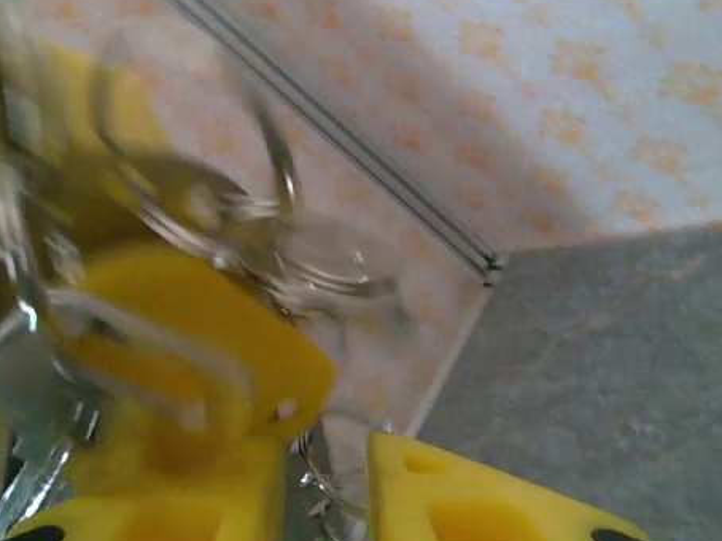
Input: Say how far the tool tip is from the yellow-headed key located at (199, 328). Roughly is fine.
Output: Looks like 3 cm.
